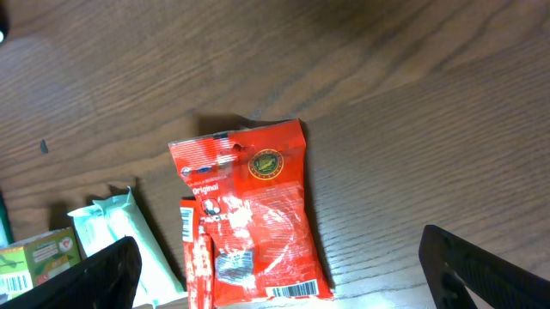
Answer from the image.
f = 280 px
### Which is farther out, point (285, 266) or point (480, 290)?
point (285, 266)

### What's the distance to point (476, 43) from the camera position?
around 21.0 centimeters

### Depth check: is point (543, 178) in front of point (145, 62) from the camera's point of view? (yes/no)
yes

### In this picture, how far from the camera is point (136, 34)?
around 27.6 centimeters

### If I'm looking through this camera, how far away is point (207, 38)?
around 25.9 centimeters

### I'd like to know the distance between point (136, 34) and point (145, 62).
around 2.9 centimeters

